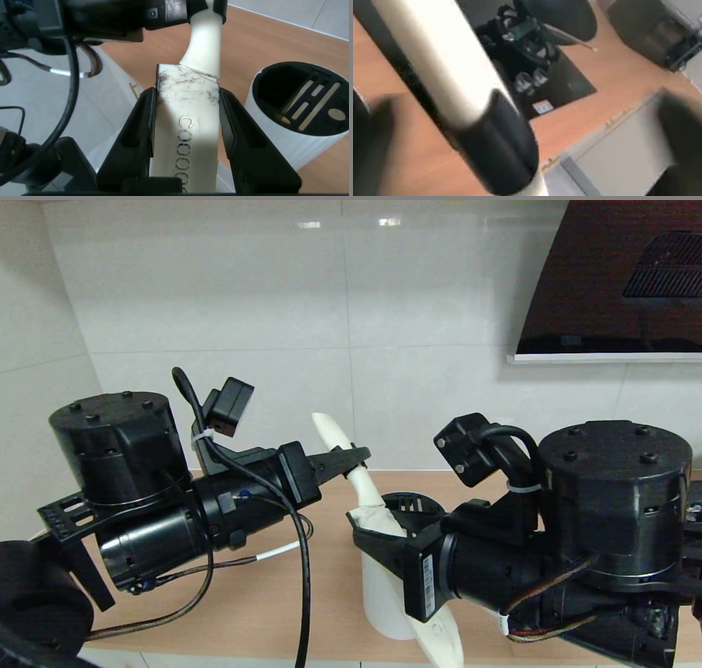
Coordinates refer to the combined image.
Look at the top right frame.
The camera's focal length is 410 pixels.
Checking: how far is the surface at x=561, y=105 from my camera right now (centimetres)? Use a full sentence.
The distance from the camera to the surface at x=561, y=105 is 102.4 cm.
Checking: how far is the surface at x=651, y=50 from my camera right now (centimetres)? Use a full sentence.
The distance from the camera to the surface at x=651, y=50 is 174.4 cm.
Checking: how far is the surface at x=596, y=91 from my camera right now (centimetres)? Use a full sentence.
The distance from the camera to the surface at x=596, y=91 is 122.1 cm.
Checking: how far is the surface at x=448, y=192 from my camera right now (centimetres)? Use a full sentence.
The distance from the camera to the surface at x=448, y=192 is 59.4 cm.
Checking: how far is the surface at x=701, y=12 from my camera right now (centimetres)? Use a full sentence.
The distance from the camera to the surface at x=701, y=12 is 185.8 cm.
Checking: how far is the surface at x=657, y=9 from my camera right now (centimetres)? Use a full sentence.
The distance from the camera to the surface at x=657, y=9 is 166.8 cm.
